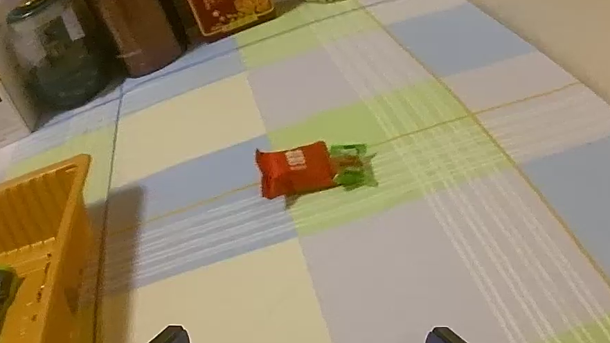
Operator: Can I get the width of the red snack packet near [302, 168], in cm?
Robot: 3.4 centimetres
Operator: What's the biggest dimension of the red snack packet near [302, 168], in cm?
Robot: 5.6 centimetres
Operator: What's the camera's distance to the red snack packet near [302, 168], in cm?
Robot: 40.1 centimetres
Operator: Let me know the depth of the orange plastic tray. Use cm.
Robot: 45.9 centimetres
